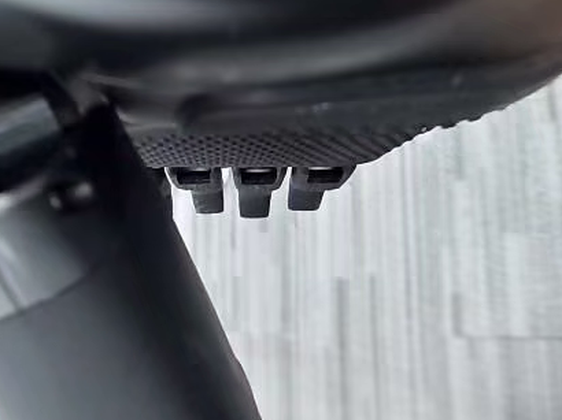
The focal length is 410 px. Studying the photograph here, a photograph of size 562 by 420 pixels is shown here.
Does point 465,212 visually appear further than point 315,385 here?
No

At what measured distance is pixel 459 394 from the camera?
706mm

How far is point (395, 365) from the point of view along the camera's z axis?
80.2cm

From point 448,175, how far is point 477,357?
316 mm

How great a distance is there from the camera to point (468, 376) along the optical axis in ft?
2.30

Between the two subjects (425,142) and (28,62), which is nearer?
(28,62)

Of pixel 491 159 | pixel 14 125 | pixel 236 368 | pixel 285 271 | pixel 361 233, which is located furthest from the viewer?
pixel 285 271

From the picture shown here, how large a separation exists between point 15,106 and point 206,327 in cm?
4.0

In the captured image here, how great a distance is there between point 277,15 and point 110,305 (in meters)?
0.04

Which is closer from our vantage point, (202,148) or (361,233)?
(202,148)

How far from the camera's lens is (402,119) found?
6.5cm

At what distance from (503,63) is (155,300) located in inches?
2.09

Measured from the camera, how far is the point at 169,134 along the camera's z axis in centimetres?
6.4

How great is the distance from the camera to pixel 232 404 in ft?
0.21

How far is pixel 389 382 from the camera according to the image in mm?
803

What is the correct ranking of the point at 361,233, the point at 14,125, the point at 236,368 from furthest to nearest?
the point at 361,233, the point at 236,368, the point at 14,125

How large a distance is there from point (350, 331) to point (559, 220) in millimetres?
420

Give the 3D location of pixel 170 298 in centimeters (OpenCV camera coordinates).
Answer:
(-1.6, 1.3, 5.6)

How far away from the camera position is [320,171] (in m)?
0.13

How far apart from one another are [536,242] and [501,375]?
0.21 metres

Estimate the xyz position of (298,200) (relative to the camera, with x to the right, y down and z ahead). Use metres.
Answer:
(0.006, -0.003, 0.150)

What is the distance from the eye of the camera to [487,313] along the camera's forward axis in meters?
0.70

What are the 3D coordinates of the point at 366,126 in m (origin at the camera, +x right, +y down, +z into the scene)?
(0.013, -0.013, 0.068)
